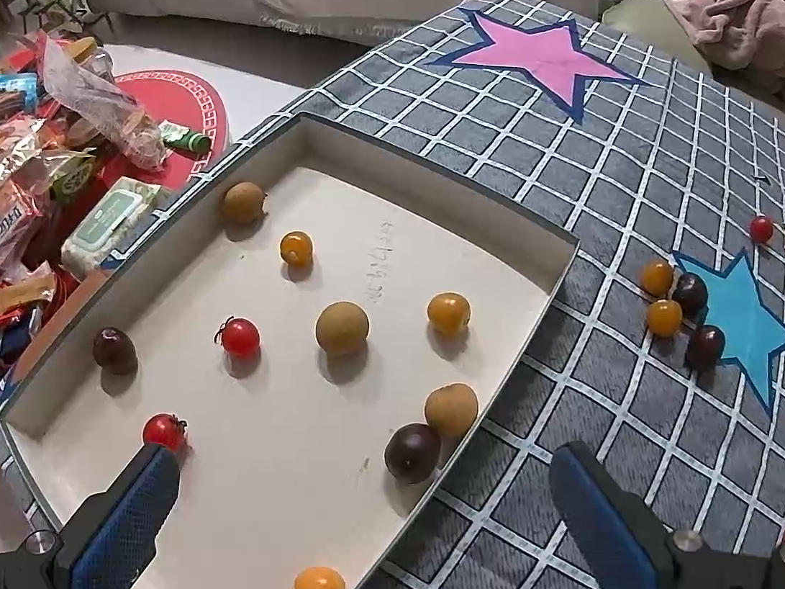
the way the red tomato at (163,428) has to move sideways to be horizontally centred in the shot: right.
The tan round fruit at (343,325), as compared with the red tomato at (163,428), is found further to the right in the image.
Which way the orange fruit at (319,587) moves to reach the red tomato at (163,428), left or right in the image: left.
The red tomato at (163,428) is the target; the vertical direction the tan round fruit at (343,325) needs to travel in the image is down.
Sliding the orange fruit at (319,587) over to the red tomato at (163,428) would move it in the image in this vertical direction: up.
